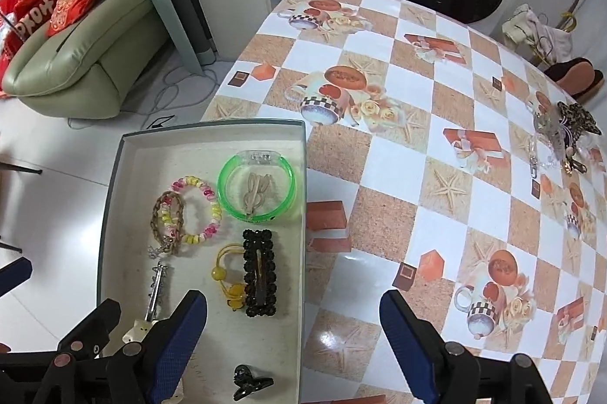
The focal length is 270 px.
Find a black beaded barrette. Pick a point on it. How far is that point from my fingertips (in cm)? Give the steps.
Where the fingertips would meet: at (294, 298), depth ≈ 12.9 cm
Black beaded barrette: at (260, 274), depth ≈ 24.2 cm
Forward = object depth - fingertip depth = 24.2 - 12.9 = 11.3 cm
Right of the fingertips ≈ -3.0 cm
Down from the fingertips ≈ 0.9 cm
Total distance = √(forward² + right² + down²) = √(11.3² + (-3.0)² + 0.9²) = 11.7 cm
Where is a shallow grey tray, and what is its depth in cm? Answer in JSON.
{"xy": [304, 258], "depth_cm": 22.4}
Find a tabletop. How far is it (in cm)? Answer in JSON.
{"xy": [430, 197], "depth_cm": 26.6}
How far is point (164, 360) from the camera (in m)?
0.074
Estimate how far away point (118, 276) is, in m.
0.254
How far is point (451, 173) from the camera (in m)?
0.271
